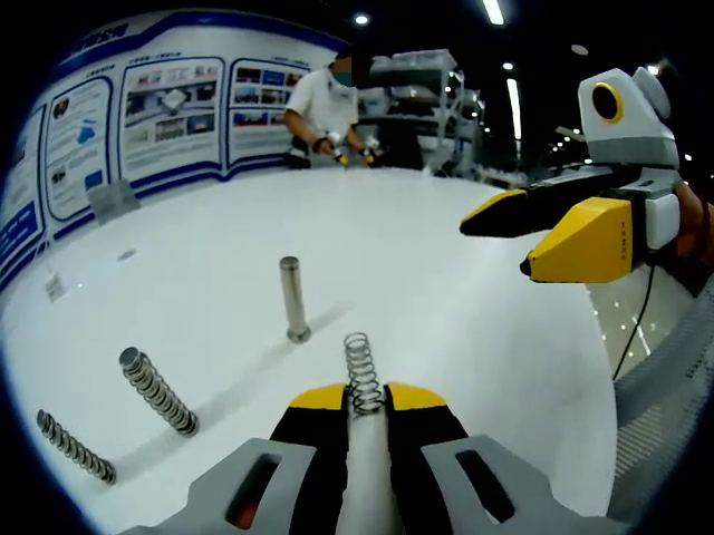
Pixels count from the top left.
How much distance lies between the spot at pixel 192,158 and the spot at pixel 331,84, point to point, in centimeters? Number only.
132.8
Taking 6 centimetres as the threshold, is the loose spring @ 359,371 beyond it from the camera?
yes
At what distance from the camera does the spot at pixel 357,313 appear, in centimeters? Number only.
18.4
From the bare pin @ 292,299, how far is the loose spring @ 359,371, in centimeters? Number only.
5.8
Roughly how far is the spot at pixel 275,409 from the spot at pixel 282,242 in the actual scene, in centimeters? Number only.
22.9
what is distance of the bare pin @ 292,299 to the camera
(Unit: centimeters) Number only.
13.7
